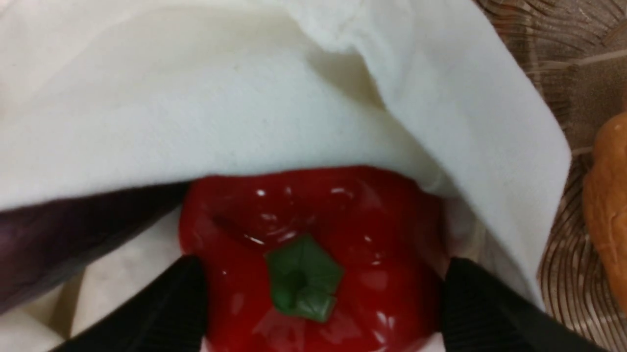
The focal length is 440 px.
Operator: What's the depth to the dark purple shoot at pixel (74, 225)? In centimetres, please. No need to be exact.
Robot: 10 cm
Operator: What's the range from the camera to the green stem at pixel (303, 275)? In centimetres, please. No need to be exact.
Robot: 10 cm
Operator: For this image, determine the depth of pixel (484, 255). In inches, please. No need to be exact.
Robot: 5 in
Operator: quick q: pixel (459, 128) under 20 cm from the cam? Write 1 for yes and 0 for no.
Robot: 1
